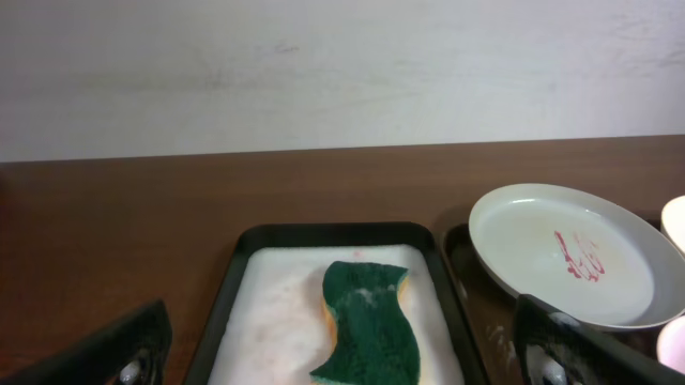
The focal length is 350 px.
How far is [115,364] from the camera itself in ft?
0.240

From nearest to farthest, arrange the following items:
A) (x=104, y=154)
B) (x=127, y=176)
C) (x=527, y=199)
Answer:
(x=527, y=199)
(x=127, y=176)
(x=104, y=154)

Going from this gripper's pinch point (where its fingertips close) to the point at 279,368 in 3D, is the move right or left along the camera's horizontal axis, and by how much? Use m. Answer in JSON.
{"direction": "left", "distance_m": 0.044}

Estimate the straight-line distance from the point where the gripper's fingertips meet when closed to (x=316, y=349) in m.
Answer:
0.188

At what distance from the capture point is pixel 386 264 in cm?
31.4

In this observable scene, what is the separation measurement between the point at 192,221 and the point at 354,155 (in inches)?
11.19

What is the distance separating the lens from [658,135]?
2.157 ft

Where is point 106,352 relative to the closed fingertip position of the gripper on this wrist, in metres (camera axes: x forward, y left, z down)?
(-0.025, 0.048, -0.001)

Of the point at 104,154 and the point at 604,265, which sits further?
the point at 104,154

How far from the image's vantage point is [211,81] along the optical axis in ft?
1.823

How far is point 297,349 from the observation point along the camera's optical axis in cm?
26.2

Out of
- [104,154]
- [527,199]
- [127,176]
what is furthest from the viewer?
[104,154]

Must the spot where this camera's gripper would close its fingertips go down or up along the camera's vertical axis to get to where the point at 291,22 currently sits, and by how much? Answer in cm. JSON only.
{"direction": "up", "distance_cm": 29.1}

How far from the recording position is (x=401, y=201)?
46.8cm

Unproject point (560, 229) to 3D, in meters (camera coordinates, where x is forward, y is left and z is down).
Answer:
(0.378, -0.238, 0.040)

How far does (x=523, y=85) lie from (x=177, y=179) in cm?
59.4

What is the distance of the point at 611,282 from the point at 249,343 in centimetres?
32.8

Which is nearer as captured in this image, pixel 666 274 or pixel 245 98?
pixel 666 274

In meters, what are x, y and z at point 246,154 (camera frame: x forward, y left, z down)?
(0.610, 0.169, -0.068)

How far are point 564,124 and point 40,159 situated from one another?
37.07 inches

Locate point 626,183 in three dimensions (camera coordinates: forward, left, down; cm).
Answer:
(50.4, -41.6, -1.4)

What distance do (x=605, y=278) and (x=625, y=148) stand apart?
1.354 feet

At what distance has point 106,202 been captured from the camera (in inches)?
18.83

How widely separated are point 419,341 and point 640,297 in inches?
8.43

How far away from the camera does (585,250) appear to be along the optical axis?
353 mm

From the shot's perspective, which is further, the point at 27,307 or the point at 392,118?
the point at 392,118

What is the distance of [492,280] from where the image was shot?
335 millimetres
